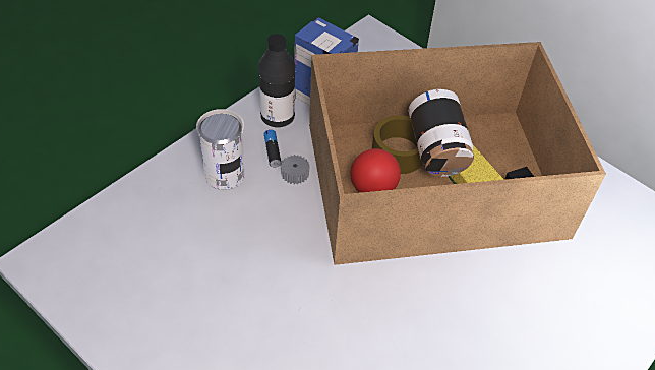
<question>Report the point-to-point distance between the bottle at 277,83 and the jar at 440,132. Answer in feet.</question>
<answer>1.0ft</answer>
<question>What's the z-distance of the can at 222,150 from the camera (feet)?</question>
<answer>3.8ft</answer>
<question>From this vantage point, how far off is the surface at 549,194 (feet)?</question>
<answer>3.6ft</answer>
